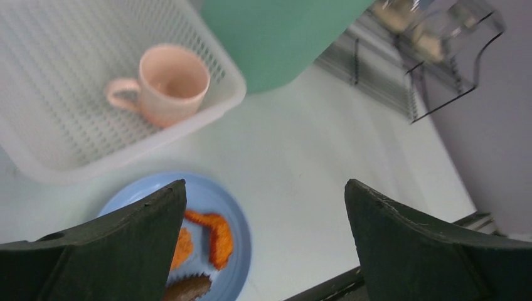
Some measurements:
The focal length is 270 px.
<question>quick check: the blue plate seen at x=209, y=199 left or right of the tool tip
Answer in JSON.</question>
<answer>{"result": "left"}</answer>
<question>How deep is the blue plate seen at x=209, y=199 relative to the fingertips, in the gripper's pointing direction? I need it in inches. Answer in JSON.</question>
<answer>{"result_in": 4.5}</answer>
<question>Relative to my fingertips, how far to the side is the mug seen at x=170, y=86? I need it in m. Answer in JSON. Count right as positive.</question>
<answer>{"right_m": -0.151}</answer>
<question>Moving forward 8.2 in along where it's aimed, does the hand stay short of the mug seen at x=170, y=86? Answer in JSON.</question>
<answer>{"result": true}</answer>
